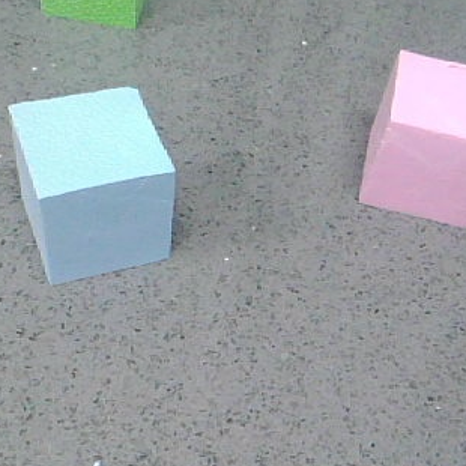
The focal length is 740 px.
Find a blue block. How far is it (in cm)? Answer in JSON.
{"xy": [98, 173], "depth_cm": 31.1}
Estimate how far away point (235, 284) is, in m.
0.36
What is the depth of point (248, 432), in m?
0.31
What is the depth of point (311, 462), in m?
0.31
